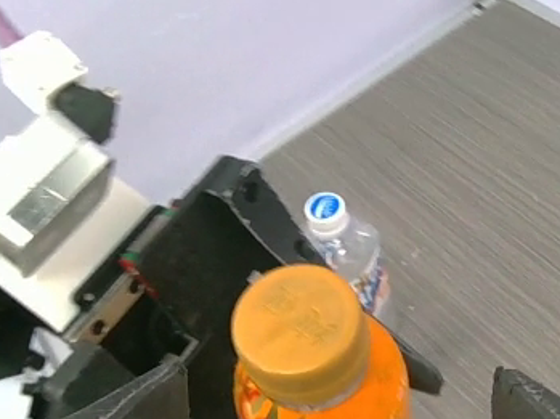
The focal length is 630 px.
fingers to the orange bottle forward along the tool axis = 19 millimeters
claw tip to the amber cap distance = 37 millimeters
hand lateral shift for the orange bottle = Left by 5 millimeters
